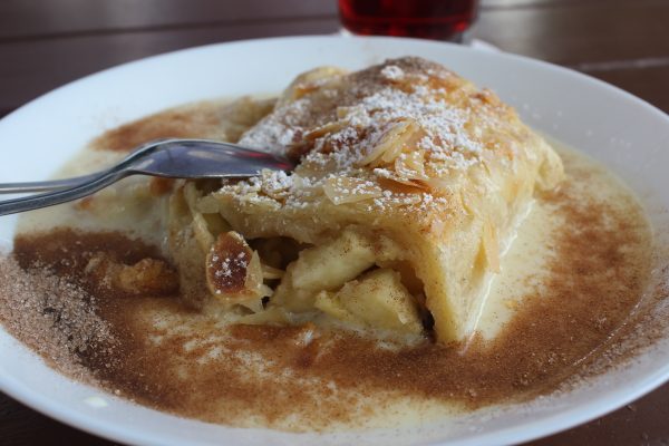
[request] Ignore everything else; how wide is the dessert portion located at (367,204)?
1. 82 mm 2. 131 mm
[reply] 1.
